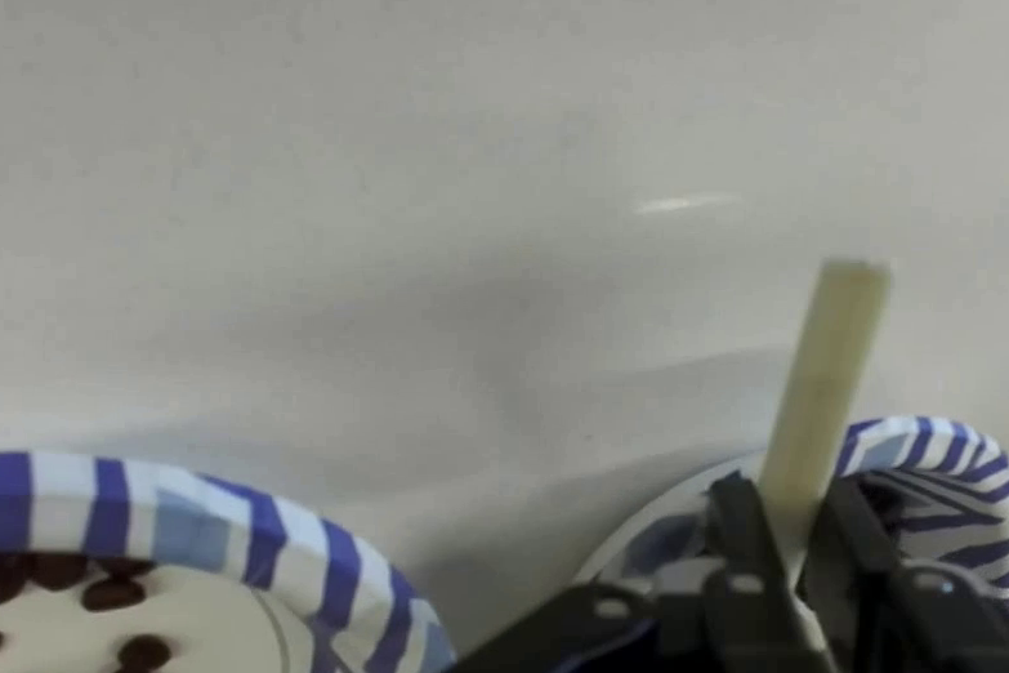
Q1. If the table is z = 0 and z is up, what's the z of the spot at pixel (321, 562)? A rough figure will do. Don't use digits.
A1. Thirty-six millimetres

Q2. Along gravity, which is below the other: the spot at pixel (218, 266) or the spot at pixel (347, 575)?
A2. The spot at pixel (218, 266)

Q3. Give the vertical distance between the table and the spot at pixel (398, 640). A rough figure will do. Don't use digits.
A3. Thirty-six millimetres

